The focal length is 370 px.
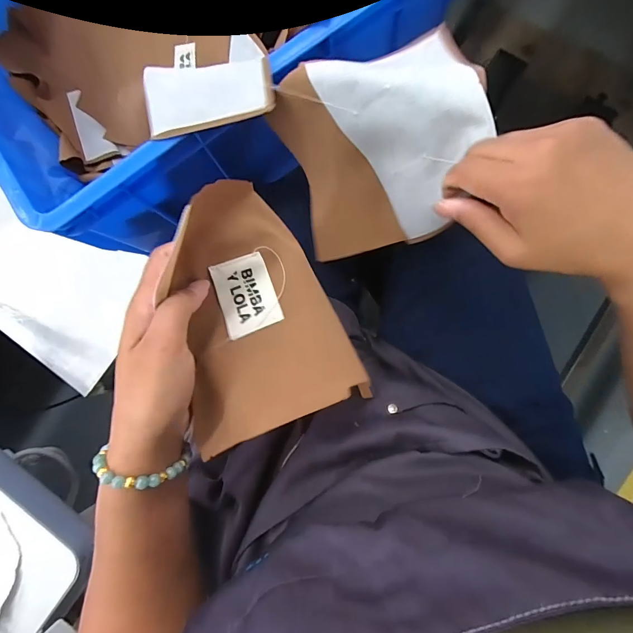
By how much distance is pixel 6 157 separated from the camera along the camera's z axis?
0.36m

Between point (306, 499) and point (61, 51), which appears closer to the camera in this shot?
point (306, 499)

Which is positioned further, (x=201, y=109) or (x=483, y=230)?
(x=201, y=109)

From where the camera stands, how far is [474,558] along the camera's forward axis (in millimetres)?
171

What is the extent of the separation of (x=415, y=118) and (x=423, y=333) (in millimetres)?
230

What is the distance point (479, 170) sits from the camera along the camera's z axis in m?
0.23

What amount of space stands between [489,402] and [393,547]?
24.0cm

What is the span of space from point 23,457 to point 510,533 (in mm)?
665

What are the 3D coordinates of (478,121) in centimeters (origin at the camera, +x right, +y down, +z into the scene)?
(10.9, -13.1, 24.6)

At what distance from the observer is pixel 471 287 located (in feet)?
1.31

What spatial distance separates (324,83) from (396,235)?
0.14 m

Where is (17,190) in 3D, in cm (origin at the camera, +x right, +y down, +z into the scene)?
(-28.3, -11.9, 34.6)

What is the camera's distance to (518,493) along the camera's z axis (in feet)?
0.72

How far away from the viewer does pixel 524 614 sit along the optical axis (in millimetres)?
142

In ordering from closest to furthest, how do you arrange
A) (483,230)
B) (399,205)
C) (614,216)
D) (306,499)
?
(614,216)
(483,230)
(306,499)
(399,205)

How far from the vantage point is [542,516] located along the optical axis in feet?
0.65

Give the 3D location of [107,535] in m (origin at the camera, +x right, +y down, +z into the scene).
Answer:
(-0.134, 0.140, 0.234)

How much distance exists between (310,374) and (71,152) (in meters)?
0.48

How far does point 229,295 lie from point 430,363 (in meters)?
0.25

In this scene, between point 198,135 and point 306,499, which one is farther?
point 198,135

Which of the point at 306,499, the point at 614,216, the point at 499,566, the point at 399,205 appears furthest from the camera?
the point at 399,205

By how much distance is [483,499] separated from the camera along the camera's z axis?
0.710 ft

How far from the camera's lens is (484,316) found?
39.5 cm
